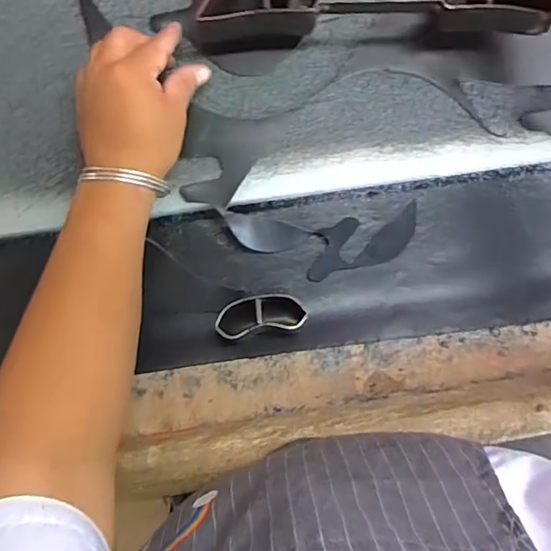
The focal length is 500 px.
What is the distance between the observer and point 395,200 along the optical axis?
0.465 metres

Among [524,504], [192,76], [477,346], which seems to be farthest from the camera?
[477,346]

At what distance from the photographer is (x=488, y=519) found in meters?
0.239

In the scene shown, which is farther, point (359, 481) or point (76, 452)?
point (76, 452)

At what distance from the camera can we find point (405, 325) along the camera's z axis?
45.7cm

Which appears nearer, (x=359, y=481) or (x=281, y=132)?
(x=359, y=481)

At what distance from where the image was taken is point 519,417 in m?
0.420

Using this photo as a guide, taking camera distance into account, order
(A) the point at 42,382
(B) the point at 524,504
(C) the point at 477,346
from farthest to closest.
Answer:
1. (C) the point at 477,346
2. (A) the point at 42,382
3. (B) the point at 524,504

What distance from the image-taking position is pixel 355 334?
45.3cm

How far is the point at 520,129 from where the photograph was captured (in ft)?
1.402

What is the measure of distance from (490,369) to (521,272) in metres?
0.094

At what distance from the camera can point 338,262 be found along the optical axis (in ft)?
1.528

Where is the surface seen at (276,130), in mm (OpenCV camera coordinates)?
(1, -123, 424)

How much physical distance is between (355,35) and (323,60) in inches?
1.34

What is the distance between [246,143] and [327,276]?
14.2 cm

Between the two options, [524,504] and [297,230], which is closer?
[524,504]

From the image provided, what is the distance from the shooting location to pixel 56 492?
0.307m

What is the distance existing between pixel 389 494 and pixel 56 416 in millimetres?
205

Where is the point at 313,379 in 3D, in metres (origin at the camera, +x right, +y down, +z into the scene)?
(0.035, 0.095, 0.456)

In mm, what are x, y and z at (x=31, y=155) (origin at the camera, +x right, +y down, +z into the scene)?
(-204, -100, 418)

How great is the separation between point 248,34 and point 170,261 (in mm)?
208

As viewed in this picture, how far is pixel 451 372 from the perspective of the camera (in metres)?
0.458

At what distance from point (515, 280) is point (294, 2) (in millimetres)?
307
